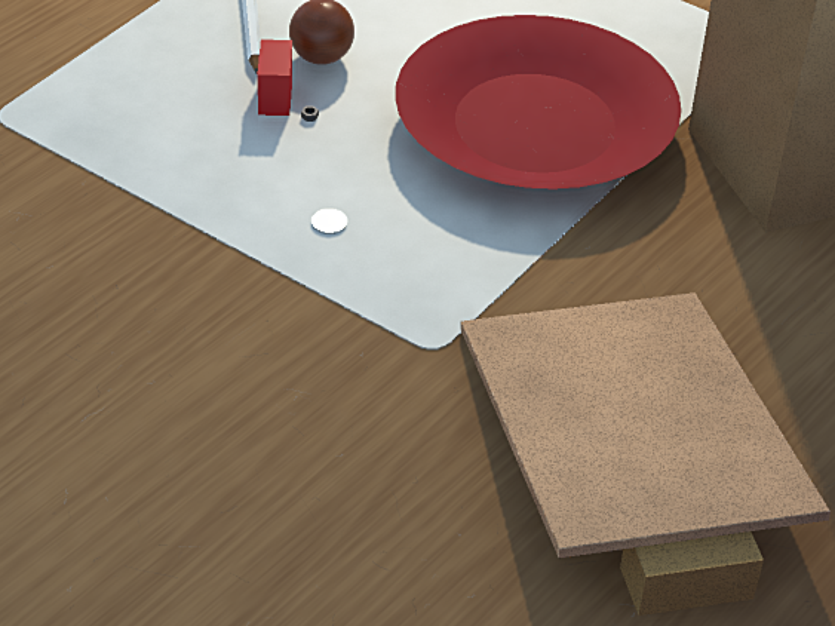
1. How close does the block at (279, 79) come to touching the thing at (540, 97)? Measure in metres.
0.066
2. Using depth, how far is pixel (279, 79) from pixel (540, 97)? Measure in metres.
0.169
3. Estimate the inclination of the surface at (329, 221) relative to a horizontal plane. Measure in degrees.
0
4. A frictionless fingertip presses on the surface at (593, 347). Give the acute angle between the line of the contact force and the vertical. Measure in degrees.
9
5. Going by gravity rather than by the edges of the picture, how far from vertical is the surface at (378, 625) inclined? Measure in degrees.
90
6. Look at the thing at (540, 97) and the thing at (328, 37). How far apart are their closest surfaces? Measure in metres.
0.042
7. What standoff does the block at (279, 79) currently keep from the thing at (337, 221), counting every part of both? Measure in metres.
0.096
